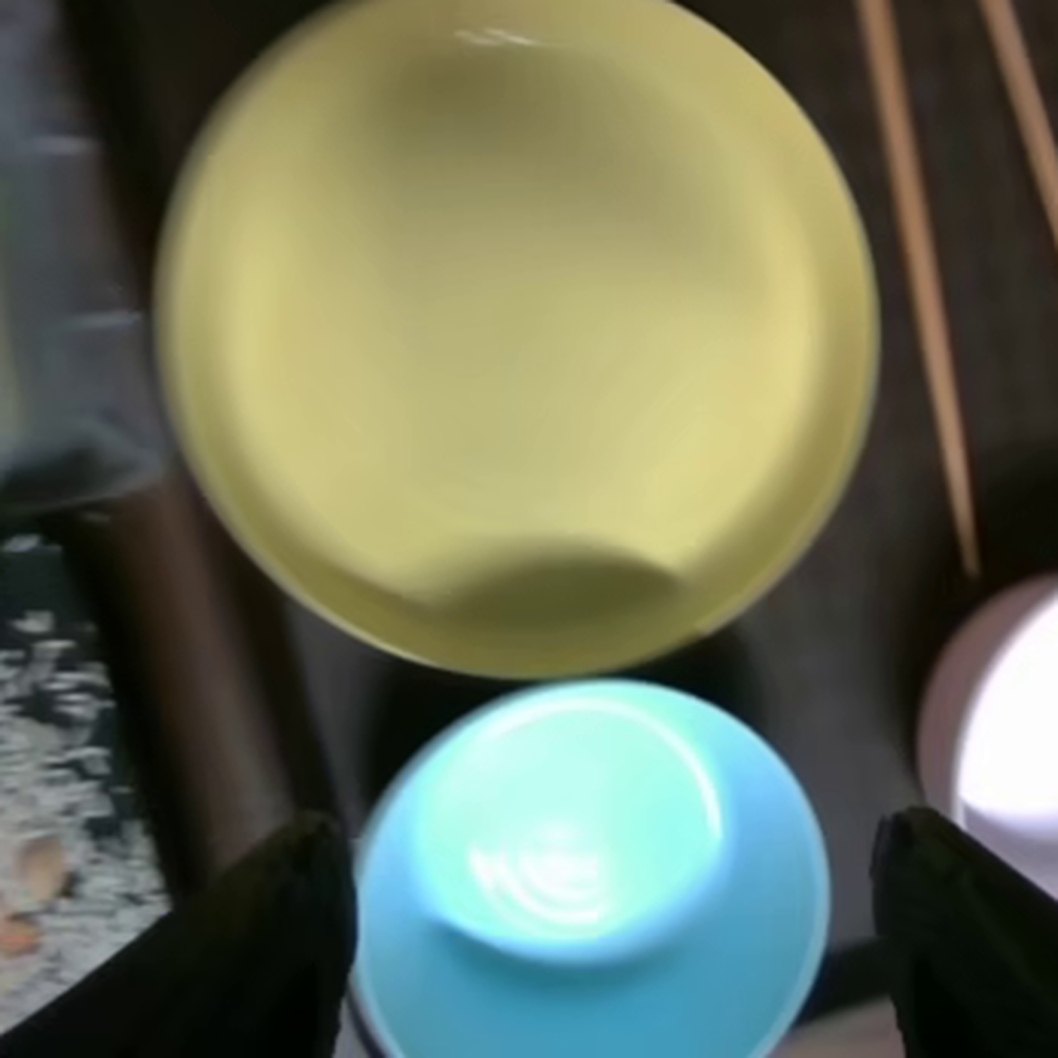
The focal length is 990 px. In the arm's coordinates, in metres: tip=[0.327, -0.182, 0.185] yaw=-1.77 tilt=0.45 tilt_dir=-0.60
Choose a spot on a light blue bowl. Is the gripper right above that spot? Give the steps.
Light blue bowl: at (593, 858)
Going straight down, the gripper lands at: (478, 602)
Gap right in the picture ≈ 0.034 m
Gap up in the picture ≈ -0.077 m
Picture right, in the arm's axes = (cos(yaw), sin(yaw)) = (cos(-1.77), sin(-1.77)) = (-0.198, -0.980)
Picture up, in the arm's axes = (-sin(yaw), cos(yaw)) = (0.980, -0.198)
Move = gap right × picture right + gap up × picture up = 0.034 × (-0.198, -0.980) + (-0.077) × (0.980, -0.198) = (-0.082, -0.018) m
Goal = tip + move = (0.327, -0.182) + (-0.082, -0.018) = (0.245, -0.200) m
Length of the move = √((-0.082)² + (-0.018)²) = 0.084 m
Lined up (within 0.02 m)? 0.084 ≥ 0.02, so no
